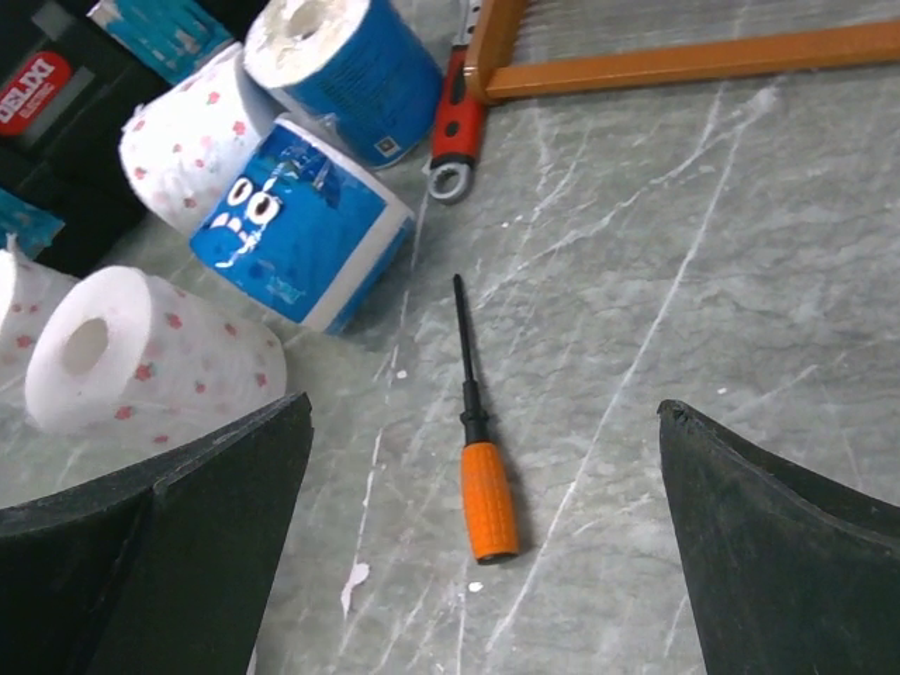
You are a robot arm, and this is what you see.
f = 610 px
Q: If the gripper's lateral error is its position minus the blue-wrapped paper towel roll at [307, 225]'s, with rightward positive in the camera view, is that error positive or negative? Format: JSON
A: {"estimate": "positive"}
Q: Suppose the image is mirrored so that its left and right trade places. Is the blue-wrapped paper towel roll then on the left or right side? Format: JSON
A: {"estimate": "right"}
